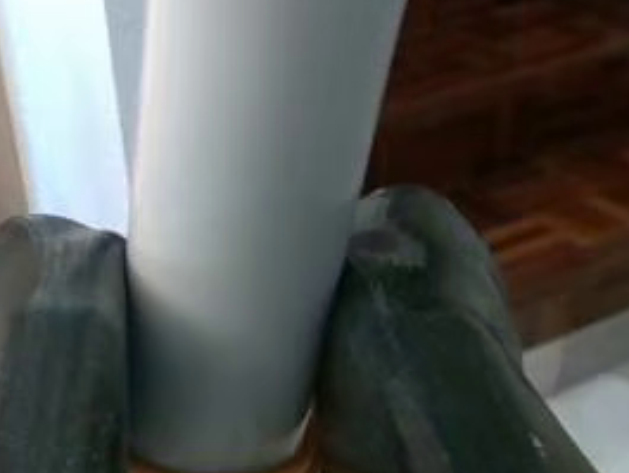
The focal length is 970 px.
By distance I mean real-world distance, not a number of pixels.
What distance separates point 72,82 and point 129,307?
3.010 feet

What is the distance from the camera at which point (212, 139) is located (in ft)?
0.244

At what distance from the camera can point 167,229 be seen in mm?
79

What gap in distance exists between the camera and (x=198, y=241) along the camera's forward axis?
7.9 cm

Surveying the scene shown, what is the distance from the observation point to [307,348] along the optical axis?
8.9 centimetres

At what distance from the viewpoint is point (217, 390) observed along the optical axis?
0.086m

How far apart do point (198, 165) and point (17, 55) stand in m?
1.123

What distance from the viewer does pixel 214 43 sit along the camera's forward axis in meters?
0.070

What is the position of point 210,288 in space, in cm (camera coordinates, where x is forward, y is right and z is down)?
(8.1, -0.9, 0.4)

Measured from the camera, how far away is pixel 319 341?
90mm

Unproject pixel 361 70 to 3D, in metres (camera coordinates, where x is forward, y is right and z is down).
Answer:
(0.075, 0.003, -0.013)

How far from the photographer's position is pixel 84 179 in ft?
3.363

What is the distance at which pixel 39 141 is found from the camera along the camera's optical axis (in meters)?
1.148

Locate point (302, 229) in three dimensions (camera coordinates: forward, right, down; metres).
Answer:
(0.081, -0.001, -0.001)
